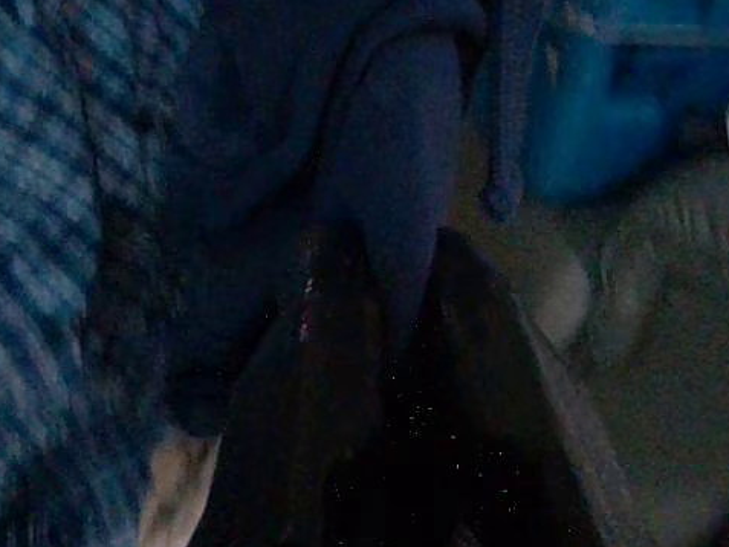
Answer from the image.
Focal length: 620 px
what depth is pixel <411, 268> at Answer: The camera is 7.5 cm from pixel <411, 268>.
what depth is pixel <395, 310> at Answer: The camera is 7.4 cm from pixel <395, 310>.
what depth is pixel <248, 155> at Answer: The camera is 12.0 cm from pixel <248, 155>.
